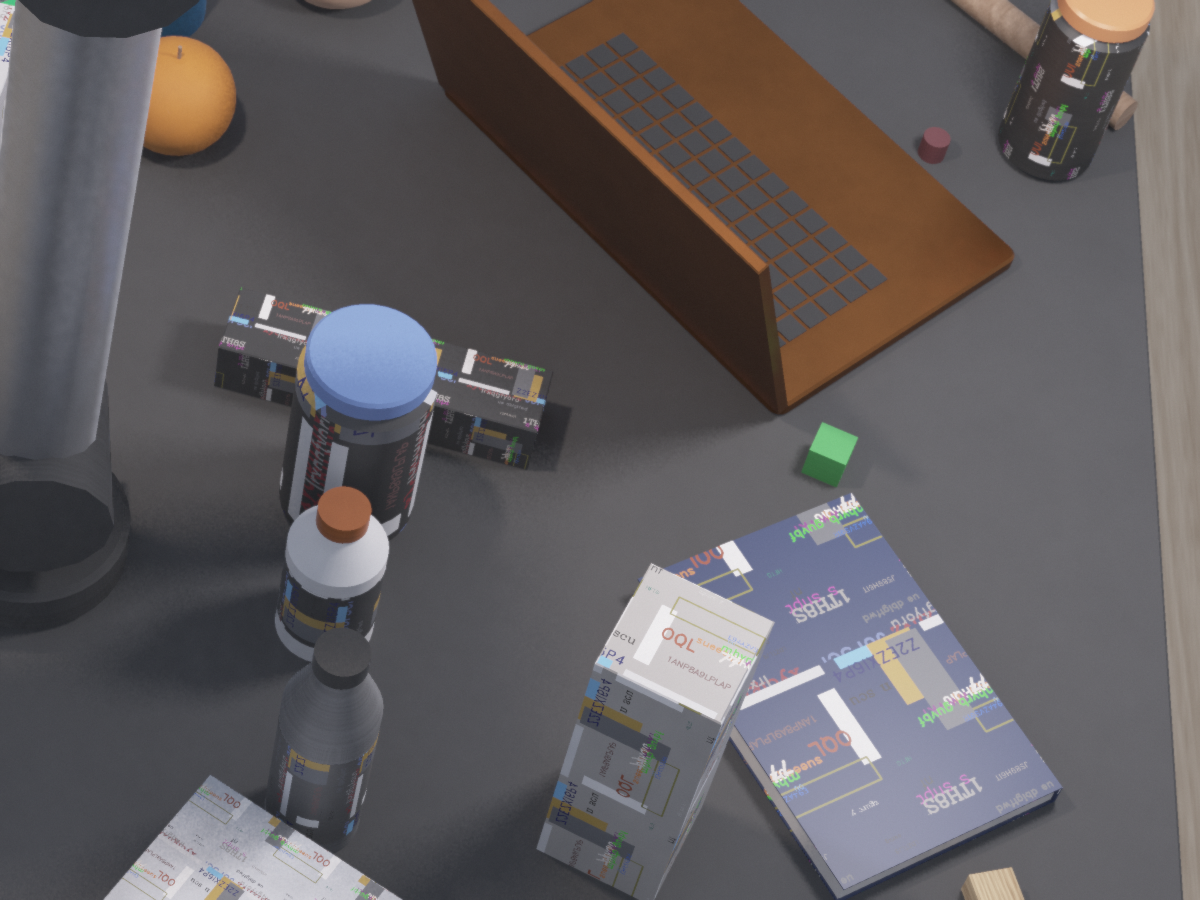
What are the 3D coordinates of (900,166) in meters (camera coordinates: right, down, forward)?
(0.204, -0.193, 2.094)

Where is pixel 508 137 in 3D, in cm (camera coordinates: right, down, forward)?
(-6.0, -20.5, 201.9)

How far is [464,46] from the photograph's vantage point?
194.5 centimetres

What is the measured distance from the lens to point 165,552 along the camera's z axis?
5.983 feet

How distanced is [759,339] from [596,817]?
1.089ft

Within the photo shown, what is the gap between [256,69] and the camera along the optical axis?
2062mm

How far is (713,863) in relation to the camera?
69.37 inches

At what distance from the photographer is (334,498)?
1.72m

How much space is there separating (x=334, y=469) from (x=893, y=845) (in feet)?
1.27

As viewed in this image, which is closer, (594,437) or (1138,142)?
(594,437)

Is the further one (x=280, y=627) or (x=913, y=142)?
(x=913, y=142)

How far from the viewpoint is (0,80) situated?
5.714 feet

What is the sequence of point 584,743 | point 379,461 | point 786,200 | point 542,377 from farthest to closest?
point 786,200, point 542,377, point 379,461, point 584,743

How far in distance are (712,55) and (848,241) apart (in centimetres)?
17.9

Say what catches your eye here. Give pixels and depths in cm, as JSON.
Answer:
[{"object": "box", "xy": [652, 732], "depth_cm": 161.3}, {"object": "bottle", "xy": [326, 741], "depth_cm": 162.3}]

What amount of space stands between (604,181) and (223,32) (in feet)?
1.09

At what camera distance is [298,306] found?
6.228 ft

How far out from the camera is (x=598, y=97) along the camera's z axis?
6.837 ft
